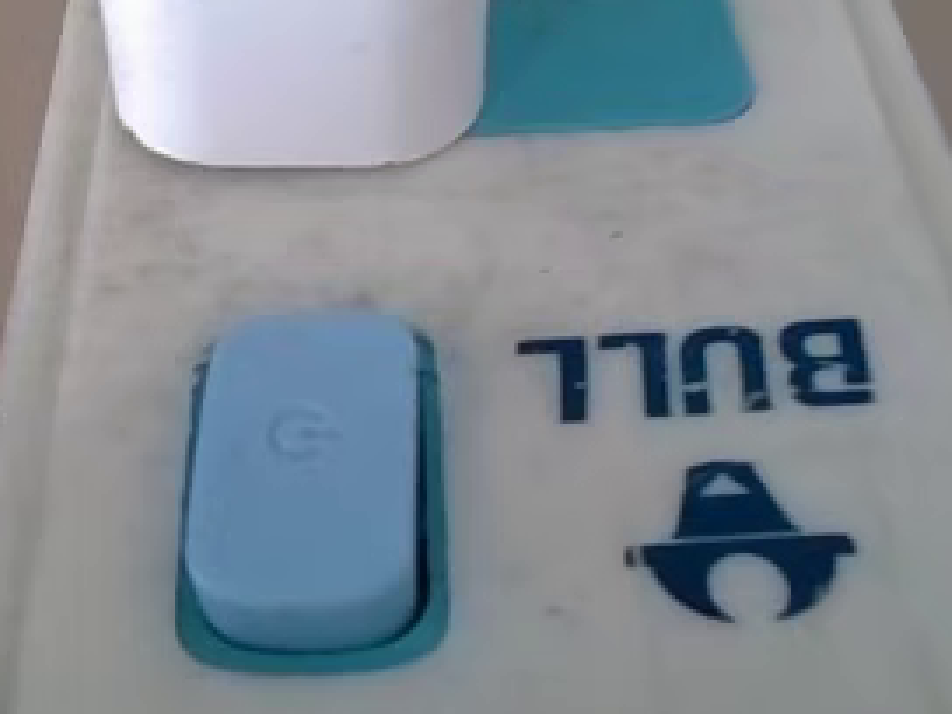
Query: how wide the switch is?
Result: 1.2 centimetres
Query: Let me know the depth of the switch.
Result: 6.8 centimetres
